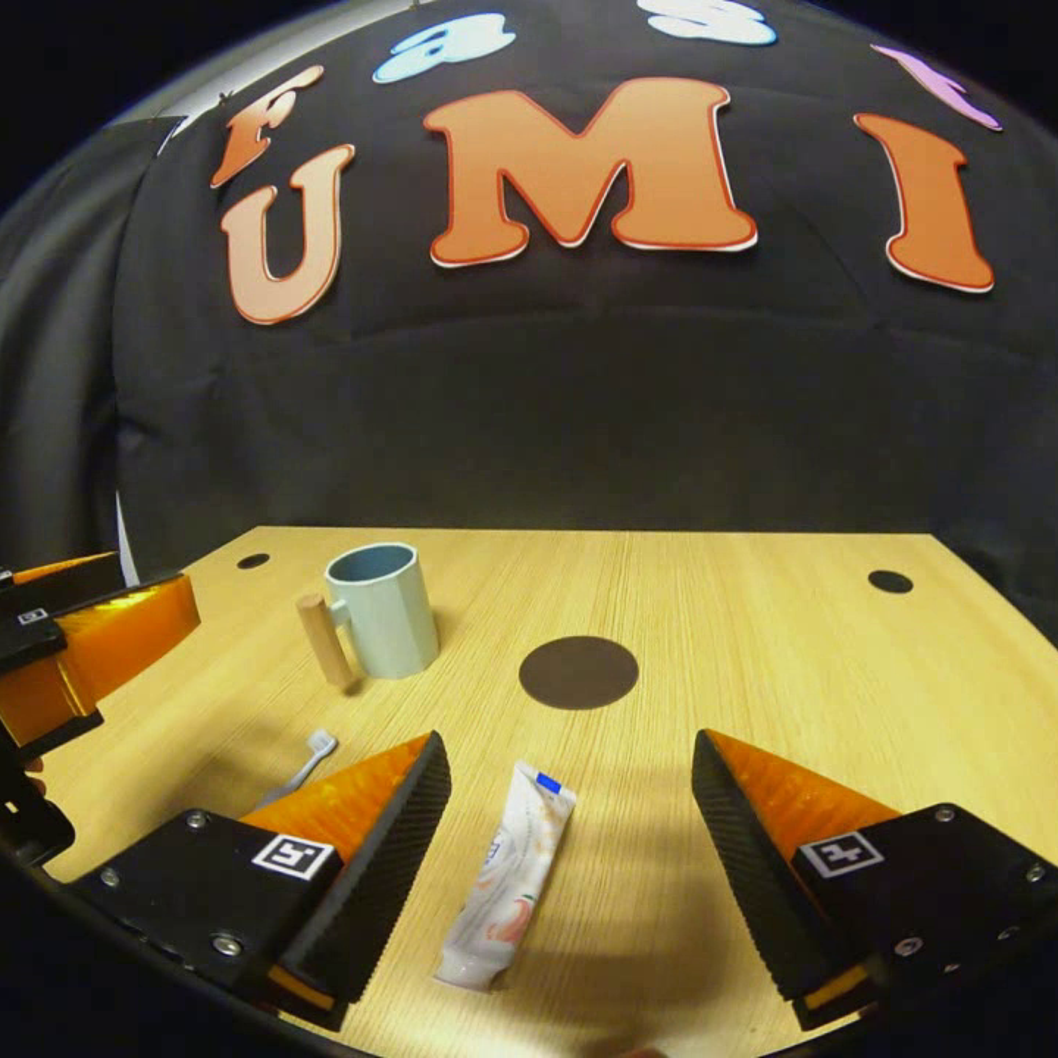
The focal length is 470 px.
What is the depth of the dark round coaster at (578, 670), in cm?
35.5
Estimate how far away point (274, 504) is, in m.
0.72
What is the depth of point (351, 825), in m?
0.08
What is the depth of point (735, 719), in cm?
28.0
